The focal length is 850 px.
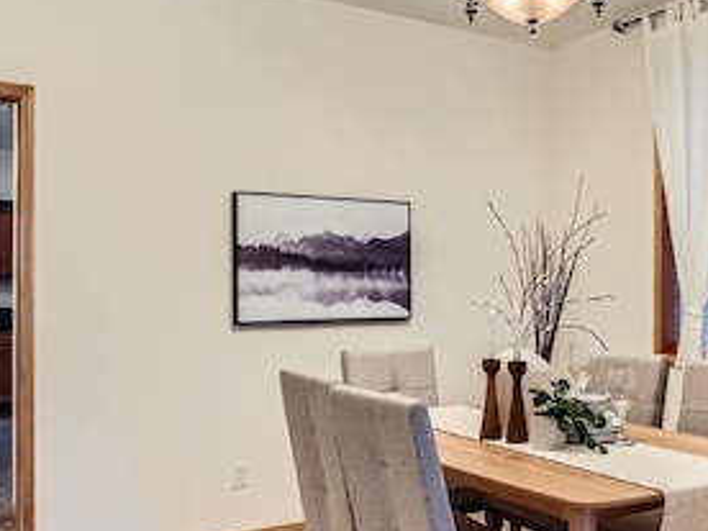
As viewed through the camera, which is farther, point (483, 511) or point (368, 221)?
point (368, 221)

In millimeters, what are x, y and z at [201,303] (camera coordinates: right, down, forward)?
(-677, 185, 4177)

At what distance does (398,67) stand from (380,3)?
348mm

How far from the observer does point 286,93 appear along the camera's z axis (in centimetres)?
438

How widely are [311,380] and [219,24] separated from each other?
2361mm

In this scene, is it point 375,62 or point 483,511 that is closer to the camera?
point 483,511

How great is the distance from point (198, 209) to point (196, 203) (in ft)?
0.08

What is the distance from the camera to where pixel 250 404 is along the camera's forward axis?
4.27m

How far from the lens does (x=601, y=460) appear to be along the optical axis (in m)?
2.25

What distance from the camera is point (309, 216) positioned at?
14.4ft

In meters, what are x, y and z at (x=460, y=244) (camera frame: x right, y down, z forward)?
(0.61, -0.11, 4.79)

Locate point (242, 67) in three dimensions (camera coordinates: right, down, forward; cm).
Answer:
(-50, -93, 428)

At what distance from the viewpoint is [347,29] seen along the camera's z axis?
453 centimetres

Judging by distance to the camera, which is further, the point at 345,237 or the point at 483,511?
the point at 345,237

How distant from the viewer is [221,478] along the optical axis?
4.18 meters

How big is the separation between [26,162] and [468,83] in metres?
2.27

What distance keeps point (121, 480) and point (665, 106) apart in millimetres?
3058

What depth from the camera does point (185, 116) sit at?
4.15 metres

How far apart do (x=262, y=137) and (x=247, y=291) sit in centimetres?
75

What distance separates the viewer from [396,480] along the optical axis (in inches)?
78.4

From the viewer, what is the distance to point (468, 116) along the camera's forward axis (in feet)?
15.9
